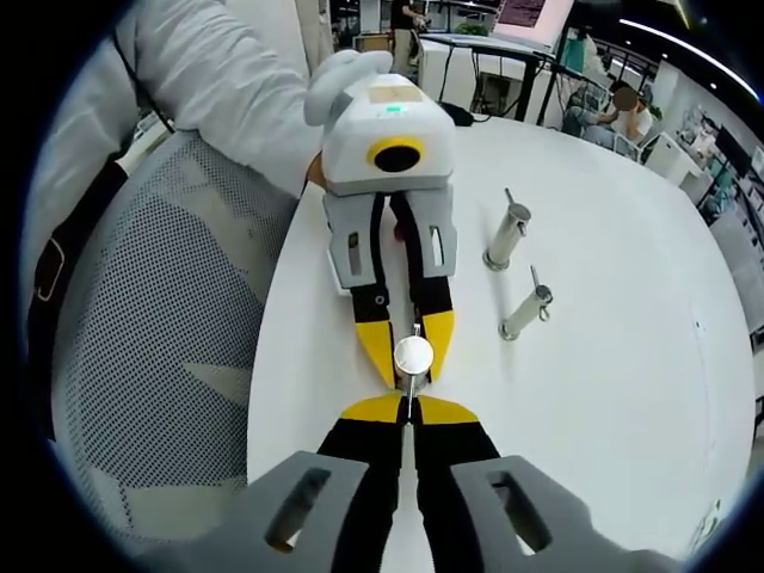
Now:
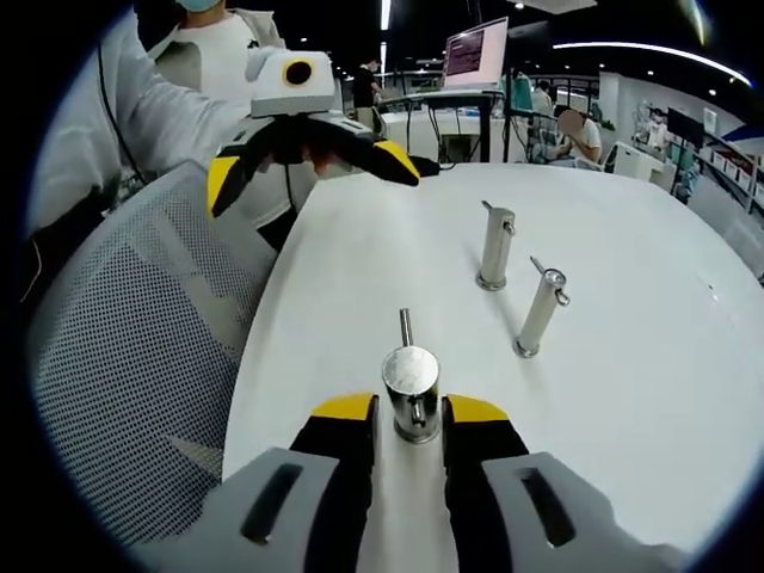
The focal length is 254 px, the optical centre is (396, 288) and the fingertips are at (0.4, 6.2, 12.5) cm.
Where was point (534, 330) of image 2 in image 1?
[518, 322]
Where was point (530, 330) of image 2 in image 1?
[515, 321]
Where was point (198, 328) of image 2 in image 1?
[217, 258]
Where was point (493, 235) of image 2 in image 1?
[507, 225]
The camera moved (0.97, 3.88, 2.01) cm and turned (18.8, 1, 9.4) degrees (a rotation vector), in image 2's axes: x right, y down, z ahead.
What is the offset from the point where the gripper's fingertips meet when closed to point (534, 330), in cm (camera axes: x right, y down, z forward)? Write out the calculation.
In image 1: (518, 322)
Lens distortion: large, but it mostly cancels out here
With the camera's turn undone = (518, 322) rotated by (-18.8, -1, -9.4) degrees = (535, 390)
Parallax in y = 390 − 330 = 60 px
Pixels from centre = 390 − 288 = 102 px
Depth = (focal length × move down − pixels from centre × move ahead) ÷ parallax = (254 × 3.88 − 102 × 2.01) ÷ 60 = (985.52 − 205.02) ÷ 60 = 780.5 ÷ 60 = 13.0 cm
Right of the camera ≈ 7.9 cm
Down from the camera ≈ 2.4 cm
Offset = (right, down, depth) − fingertips = (7.9, 2.4, 13.0) − (0.4, 6.2, 12.5) = (7.5, -3.8, 0.5) cm
Between the fingers? no
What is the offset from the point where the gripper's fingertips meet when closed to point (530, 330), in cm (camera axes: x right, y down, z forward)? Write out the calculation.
In image 1: (515, 321)
Lens distortion: large, but it mostly cancels out here
With the camera's turn undone = (515, 321) rotated by (-18.8, -1, -9.4) degrees = (531, 389)
Parallax in y = 389 − 330 = 59 px
Pixels from centre = 389 − 288 = 101 px
Depth = (focal length × move down − pixels from centre × move ahead) ÷ parallax = (254 × 3.88 − 101 × 2.01) ÷ 59 = (985.52 − 203.01) ÷ 59 = 782.51 ÷ 59 = 13.3 cm
Right of the camera ≈ 7.9 cm
Down from the camera ≈ 2.4 cm
Offset = (right, down, depth) − fingertips = (7.9, 2.4, 13.3) − (0.4, 6.2, 12.5) = (7.5, -3.8, 0.8) cm
Between the fingers? no
